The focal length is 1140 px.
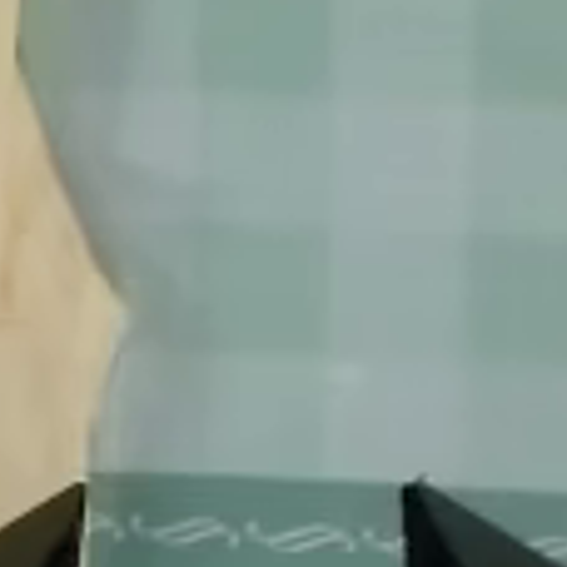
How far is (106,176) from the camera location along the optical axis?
1.151 ft

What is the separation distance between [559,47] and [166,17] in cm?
11.9

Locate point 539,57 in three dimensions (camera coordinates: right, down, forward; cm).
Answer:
(7.7, -6.9, 35.0)

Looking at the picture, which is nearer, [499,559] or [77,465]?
[499,559]

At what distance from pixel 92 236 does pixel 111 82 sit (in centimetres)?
4.8

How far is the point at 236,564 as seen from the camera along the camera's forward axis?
36.4 cm

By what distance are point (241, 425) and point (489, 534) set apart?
0.195m

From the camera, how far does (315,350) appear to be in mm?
358

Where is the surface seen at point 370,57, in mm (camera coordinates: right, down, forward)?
(26, -69, 348)

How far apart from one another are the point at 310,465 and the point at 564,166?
0.398ft

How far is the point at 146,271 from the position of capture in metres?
0.355

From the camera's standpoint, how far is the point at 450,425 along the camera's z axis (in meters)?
0.361

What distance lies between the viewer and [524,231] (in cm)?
35.5

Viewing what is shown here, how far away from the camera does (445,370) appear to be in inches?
14.16

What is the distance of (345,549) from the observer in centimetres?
36.5

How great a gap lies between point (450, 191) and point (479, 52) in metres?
0.043

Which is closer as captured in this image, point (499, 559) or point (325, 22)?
point (499, 559)

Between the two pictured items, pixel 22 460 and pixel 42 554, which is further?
pixel 22 460

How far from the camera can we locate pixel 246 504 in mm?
362

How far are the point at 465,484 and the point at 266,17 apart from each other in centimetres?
15.8

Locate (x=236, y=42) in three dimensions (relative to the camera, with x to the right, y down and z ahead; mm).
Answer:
(-14, -73, 347)
